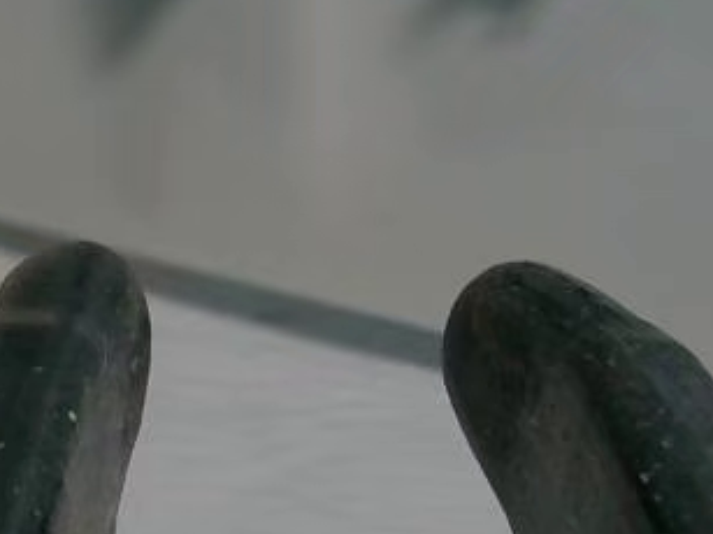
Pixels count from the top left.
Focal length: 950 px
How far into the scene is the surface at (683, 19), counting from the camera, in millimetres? 211mm, roughly.
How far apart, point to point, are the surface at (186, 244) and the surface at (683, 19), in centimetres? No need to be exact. That's roughly 12cm.
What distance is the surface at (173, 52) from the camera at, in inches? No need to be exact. 8in or so.
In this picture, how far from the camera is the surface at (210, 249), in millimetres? 223mm, roughly.
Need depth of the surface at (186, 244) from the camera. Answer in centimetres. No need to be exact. Somewhere near 22cm.
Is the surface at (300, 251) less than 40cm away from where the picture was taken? Yes.
